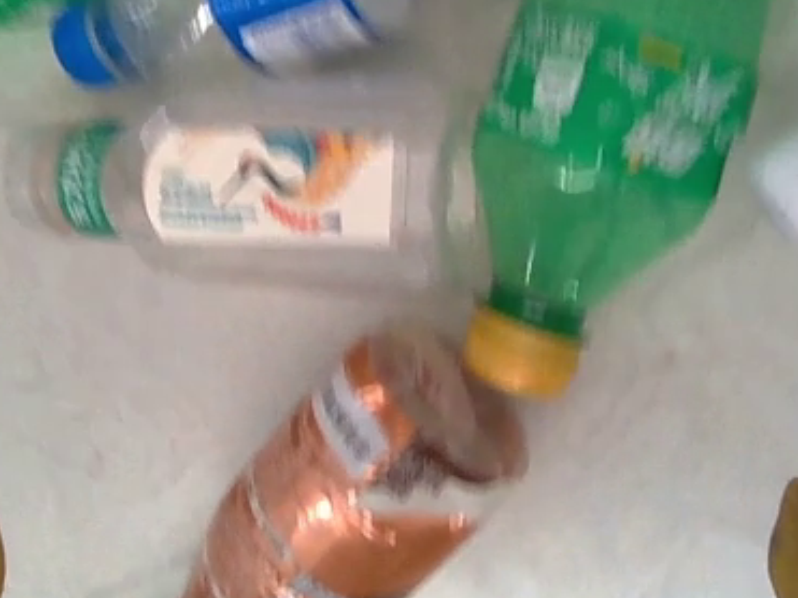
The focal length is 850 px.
Tell me how to nudge the arm so it's aiming right at the green bottle located at column 622, row 100. No need to be exact.

5 centimetres right and 1 centimetre up should do it.

Is the blue label located at column 282, row 5 on the gripper's line, within 1.9 centimetres? Yes or no?

no

How much approach distance remains between the fingertips and the brown bottle located at column 383, row 472? No need to be exact.

Roughly 9 centimetres.

What is the projected distance from the fingertips to the blue label located at column 282, row 5 along the approach direction? No need to be exact.

The blue label located at column 282, row 5 is 17 centimetres ahead.

